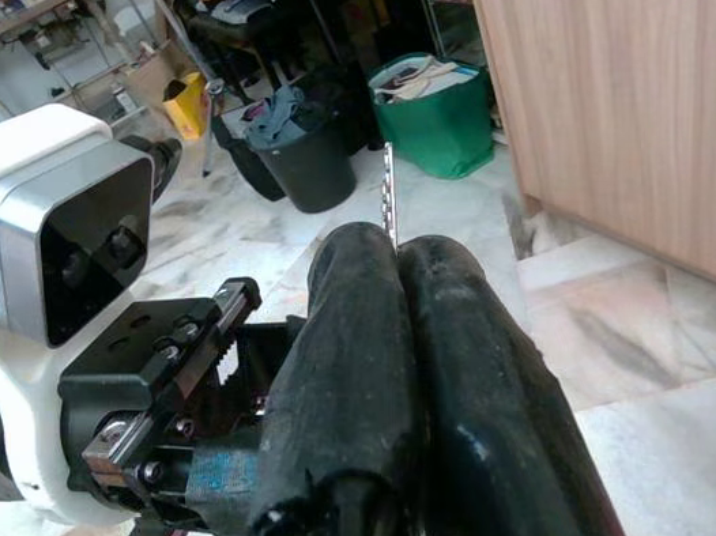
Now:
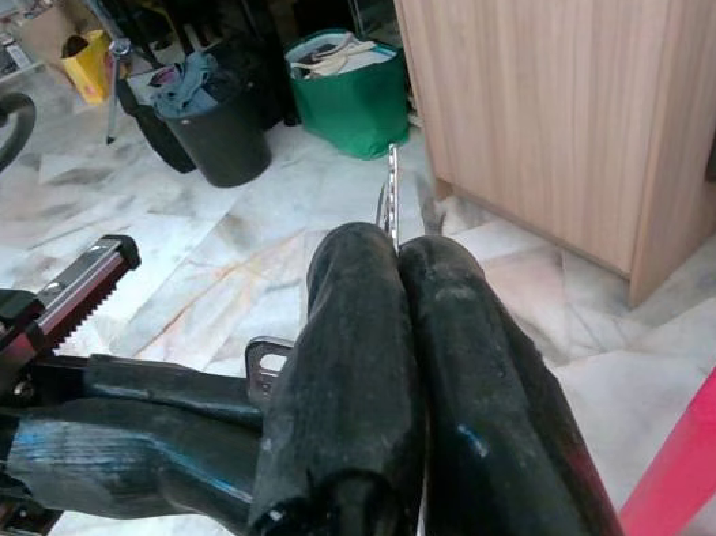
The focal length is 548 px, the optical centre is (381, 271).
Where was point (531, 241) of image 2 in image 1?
[630, 256]
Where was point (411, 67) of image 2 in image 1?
[497, 85]
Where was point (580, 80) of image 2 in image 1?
[683, 85]
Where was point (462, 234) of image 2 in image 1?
[554, 251]
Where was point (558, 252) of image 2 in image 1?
[662, 267]
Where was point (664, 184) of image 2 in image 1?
out of view
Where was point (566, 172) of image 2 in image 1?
[669, 182]
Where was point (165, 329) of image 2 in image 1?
hidden
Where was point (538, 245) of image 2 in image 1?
[638, 260]
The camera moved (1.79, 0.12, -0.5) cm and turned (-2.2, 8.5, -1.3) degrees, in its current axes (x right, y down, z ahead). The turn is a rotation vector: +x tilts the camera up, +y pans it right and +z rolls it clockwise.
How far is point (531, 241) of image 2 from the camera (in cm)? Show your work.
Same point in image 1: (630, 256)
Lens distortion: small
With the camera's turn undone = (630, 256) rotated by (2.2, -8.5, 1.3) degrees = (538, 241)
Shift in x = 538 - 531 = 7 px, too small to triangulate
Depth by eye ≈ 124.1 cm
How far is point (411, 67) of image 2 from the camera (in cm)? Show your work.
Same point in image 1: (497, 85)
Lens distortion: small
With the camera's turn undone = (497, 85) rotated by (2.2, -8.5, 1.3) degrees = (419, 67)
Shift in x = 419 - 411 = 8 px, too small to triangulate
Depth by eye ≈ 115.6 cm
